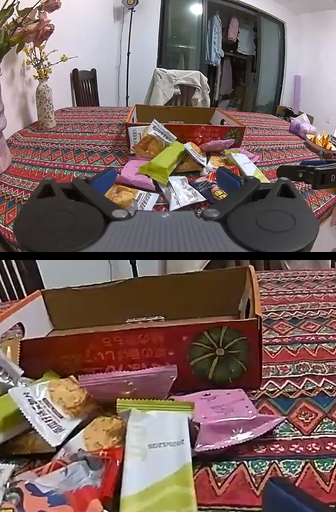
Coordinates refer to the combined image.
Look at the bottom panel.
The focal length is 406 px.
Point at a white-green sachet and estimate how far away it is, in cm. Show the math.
Pixel: (158, 492)
Endpoints: (120, 495), (194, 485)
Size in pixels = √((194 - 120)² + (495 - 485)²) = 75 px
True size ≈ 4.5 cm
Depth = focal length × true size / size in pixels = 406 × 4.5 / 75 = 24.4 cm
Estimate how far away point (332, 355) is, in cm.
40.4
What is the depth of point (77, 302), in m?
0.620
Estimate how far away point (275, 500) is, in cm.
11.0
